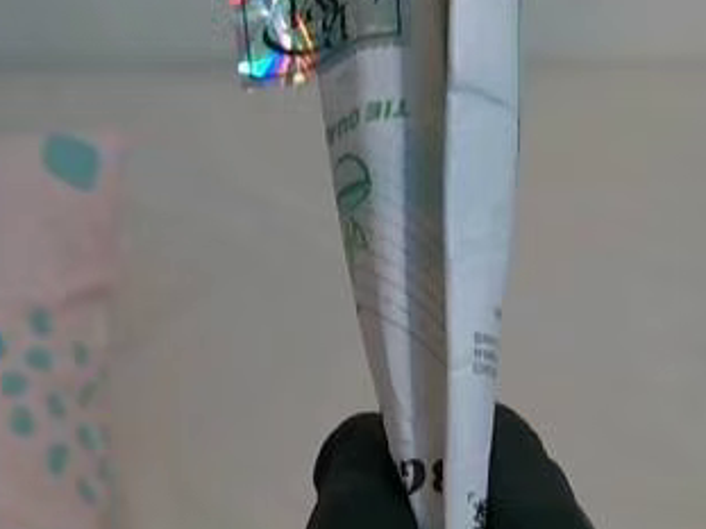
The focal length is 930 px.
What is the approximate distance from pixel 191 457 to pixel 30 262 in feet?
0.470

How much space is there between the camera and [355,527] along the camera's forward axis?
2.91 inches

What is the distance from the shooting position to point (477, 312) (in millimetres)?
85

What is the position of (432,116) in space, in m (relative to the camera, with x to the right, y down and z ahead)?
(0.008, -0.015, 0.094)

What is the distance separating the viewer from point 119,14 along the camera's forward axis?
2.744ft

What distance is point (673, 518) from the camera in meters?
0.516

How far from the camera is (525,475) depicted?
0.080 metres

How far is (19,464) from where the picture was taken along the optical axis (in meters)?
0.381

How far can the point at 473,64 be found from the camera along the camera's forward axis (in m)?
0.093

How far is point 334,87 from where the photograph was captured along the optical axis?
9.9 centimetres

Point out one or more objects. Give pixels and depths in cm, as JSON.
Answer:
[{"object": "wrapper", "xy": [414, 185], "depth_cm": 9.2}]

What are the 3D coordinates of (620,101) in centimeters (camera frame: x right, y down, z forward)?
(26.1, -15.8, 89.8)
